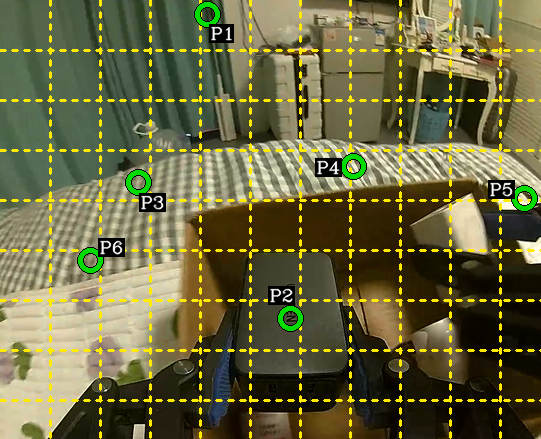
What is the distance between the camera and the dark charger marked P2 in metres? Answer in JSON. {"estimate_m": 0.097}
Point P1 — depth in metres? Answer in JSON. {"estimate_m": 1.493}
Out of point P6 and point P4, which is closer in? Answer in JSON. {"estimate": "point P6"}
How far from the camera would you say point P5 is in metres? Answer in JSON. {"estimate_m": 0.273}
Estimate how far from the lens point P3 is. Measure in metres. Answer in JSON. {"estimate_m": 0.377}
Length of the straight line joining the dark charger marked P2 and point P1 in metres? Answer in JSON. {"estimate_m": 2.047}
